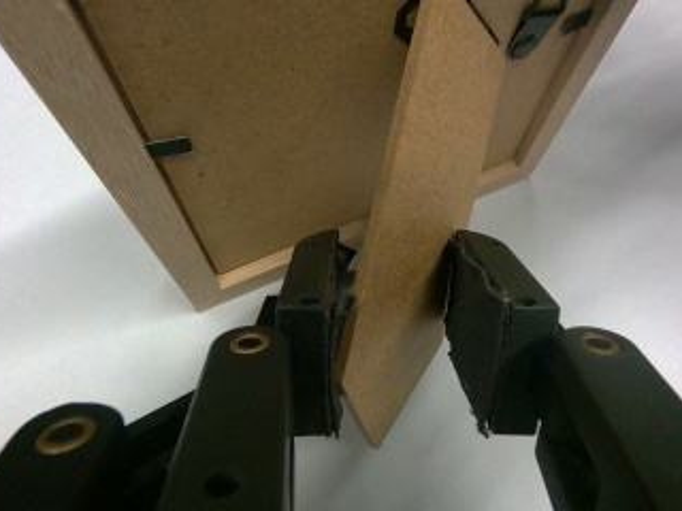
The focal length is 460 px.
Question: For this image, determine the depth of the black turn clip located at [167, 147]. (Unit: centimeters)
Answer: 7.8 centimeters

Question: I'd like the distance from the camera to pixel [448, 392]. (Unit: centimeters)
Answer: 12.4 centimeters

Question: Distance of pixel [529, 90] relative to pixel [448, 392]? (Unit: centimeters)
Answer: 8.2 centimeters

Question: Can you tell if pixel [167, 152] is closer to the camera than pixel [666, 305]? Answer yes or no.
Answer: yes

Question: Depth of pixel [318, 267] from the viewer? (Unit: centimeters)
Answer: 7.4 centimeters

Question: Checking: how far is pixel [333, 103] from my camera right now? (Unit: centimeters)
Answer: 8.7 centimeters

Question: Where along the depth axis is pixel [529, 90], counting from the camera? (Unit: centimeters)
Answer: 11.6 centimeters

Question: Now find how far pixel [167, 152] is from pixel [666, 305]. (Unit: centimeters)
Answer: 14.3 centimeters

